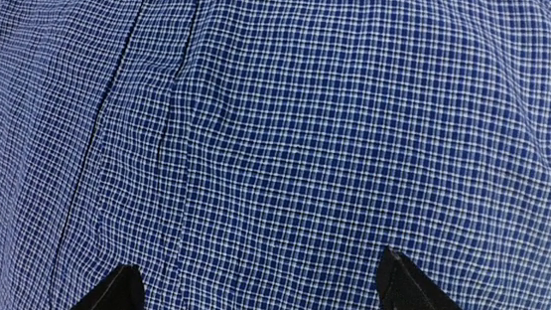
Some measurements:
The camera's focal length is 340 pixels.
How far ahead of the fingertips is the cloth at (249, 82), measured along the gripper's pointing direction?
Estimated 0.131 m.
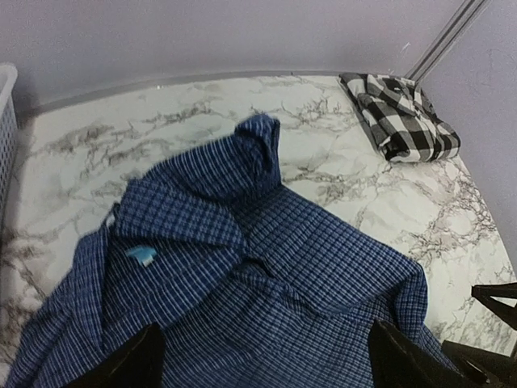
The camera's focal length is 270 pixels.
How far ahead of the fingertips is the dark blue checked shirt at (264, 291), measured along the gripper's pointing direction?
Estimated 0.126 m.
